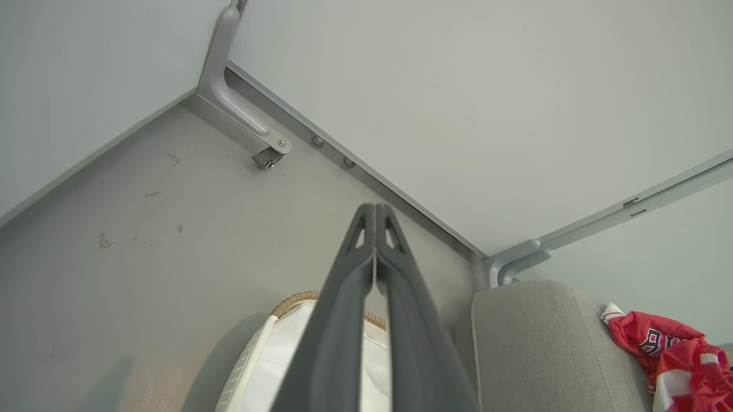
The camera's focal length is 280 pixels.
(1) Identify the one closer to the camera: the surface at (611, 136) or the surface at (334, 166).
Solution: the surface at (611, 136)
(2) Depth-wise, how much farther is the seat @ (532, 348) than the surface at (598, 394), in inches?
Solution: 3.6 inches
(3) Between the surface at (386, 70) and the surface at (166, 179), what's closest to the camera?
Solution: the surface at (166, 179)
